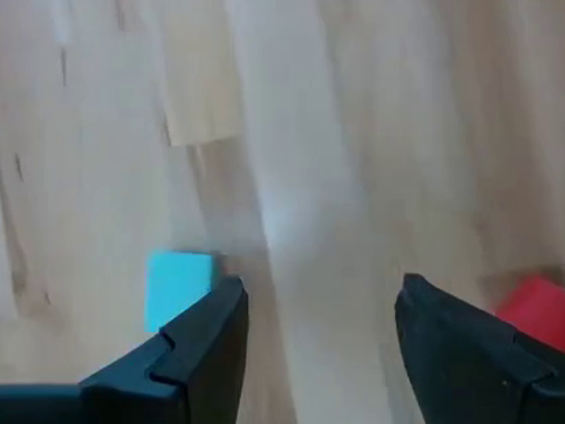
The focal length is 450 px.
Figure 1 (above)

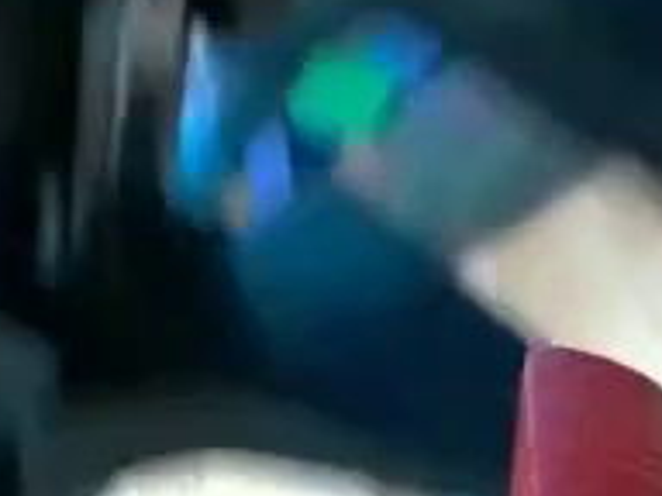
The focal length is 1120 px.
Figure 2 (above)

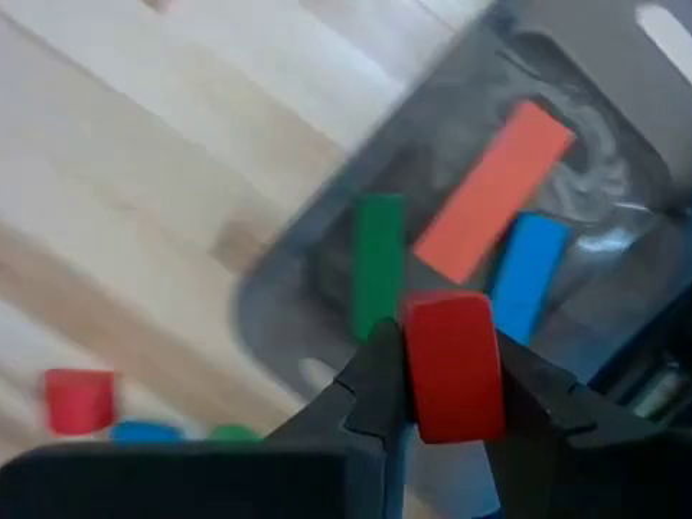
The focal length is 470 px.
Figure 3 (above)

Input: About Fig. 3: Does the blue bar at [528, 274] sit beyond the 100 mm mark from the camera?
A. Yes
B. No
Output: A
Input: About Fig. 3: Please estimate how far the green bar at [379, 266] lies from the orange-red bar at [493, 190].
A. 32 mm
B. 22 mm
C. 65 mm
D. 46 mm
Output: C
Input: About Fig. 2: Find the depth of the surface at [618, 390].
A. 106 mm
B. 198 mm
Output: A
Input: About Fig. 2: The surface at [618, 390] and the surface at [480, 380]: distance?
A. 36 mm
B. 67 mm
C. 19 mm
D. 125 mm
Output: A
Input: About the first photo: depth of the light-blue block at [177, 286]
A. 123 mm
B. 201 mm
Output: B
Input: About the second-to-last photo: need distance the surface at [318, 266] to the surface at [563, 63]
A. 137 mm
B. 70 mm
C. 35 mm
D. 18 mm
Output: B
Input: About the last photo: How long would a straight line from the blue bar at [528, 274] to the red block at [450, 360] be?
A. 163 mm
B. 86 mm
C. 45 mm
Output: A
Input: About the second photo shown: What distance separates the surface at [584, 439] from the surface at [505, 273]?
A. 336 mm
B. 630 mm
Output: A
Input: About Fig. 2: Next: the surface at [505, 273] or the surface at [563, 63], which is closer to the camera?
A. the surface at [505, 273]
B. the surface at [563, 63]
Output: B
